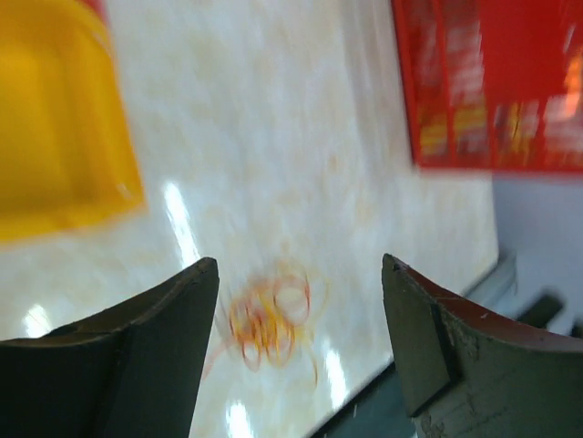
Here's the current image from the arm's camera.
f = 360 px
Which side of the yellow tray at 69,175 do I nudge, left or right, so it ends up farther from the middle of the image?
right
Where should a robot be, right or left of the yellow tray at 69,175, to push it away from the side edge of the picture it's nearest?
left
